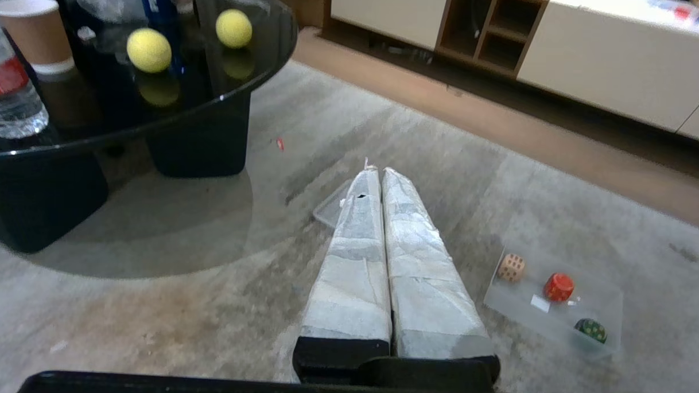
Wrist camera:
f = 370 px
**camera to the surface at (x=629, y=383) distance pls
1) 0.405 metres 2) 0.769 metres**
2

**How much farther from the camera is the surface at (x=278, y=82) than the surface at (x=243, y=150)?
1) 0.747 metres 2) 0.498 metres**
2

**Which lies at a shorter distance from the camera: the surface at (x=445, y=199) or the surface at (x=214, y=221)?
1) the surface at (x=214, y=221) 2) the surface at (x=445, y=199)**
1

**Measure how far the surface at (x=445, y=199) and the surface at (x=243, y=150) are from each other.
1) 0.285 metres 2) 2.890 metres 3) 1.335 metres 4) 0.617 metres**
4

**Guess how far the surface at (x=189, y=113) is from the lens.
1) 1.059 metres 2) 0.549 metres 3) 3.933 metres 4) 2.041 metres**
2

**What depth would a depth sensor at the camera report for the surface at (x=218, y=151)?
1) 1.032 metres 2) 0.678 metres**
1

